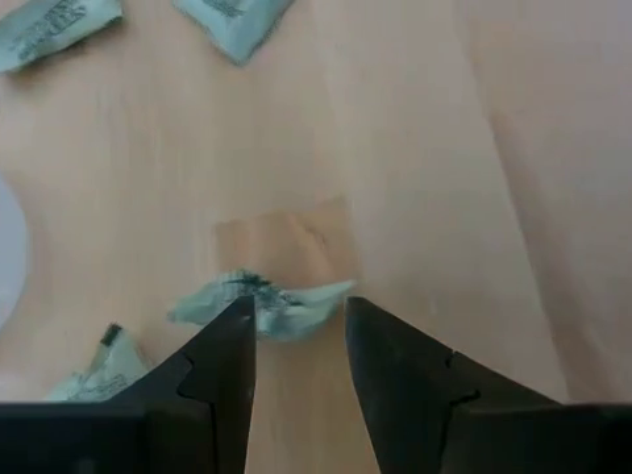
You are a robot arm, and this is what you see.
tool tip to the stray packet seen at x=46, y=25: 153 mm
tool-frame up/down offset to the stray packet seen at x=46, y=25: up: 78 mm
